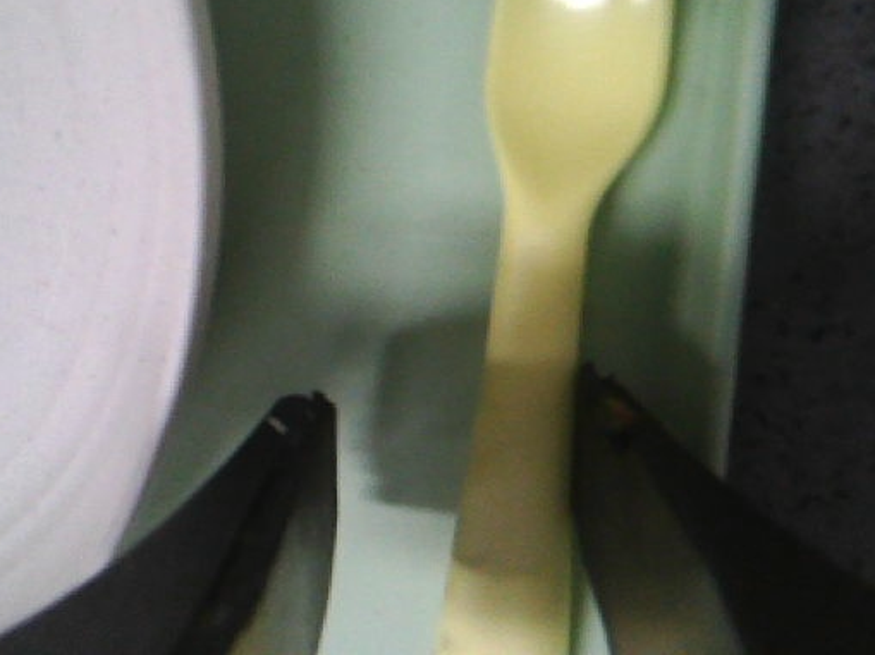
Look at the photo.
Measure the gap from the fingertips to the plate at (52, 91). Use cm.
About 9.1 centimeters
Measure the gap from the fingertips to the fork. Use cm.
About 6.2 centimeters
